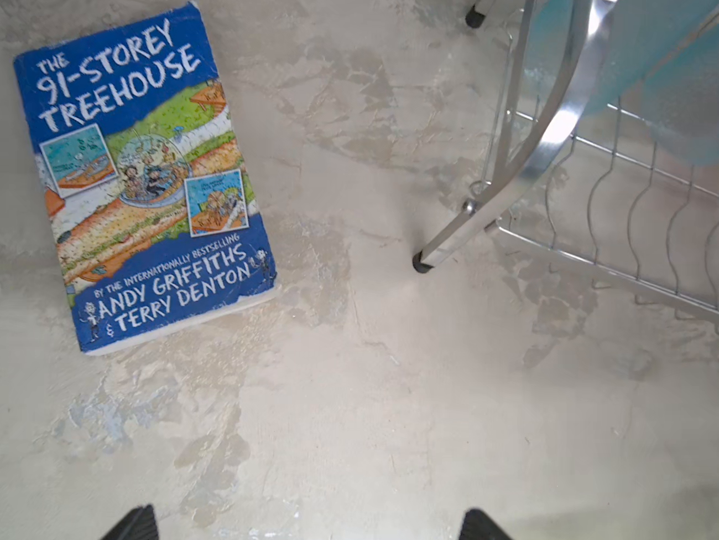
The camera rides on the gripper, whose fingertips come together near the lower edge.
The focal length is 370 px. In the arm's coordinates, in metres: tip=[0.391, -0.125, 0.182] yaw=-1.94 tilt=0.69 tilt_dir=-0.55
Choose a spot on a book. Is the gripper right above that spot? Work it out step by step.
Book: at (163, 248)
Spot straight below the gripper: (267, 452)
Gap right in the image ~ -0.069 m
Gap up in the image ~ 0.121 m
Image right, in the arm's axes = (cos(yaw), sin(yaw)) = (cos(-1.94), sin(-1.94)) = (-0.361, -0.933)
Image up, in the arm's axes = (-sin(yaw), cos(yaw)) = (0.933, -0.361)
Move = gap right * image right + gap up * image up = -0.069 * (-0.361, -0.933) + 0.121 * (0.933, -0.361) = (0.138, 0.021) m
Target = tip + move = (0.391, -0.125) + (0.138, 0.021) = (0.529, -0.104) m
Length of the move = sqrt(0.138**2 + 0.021**2) = 0.140 m
Lined up (within 0.02 m)? 0.140 >= 0.02, so no
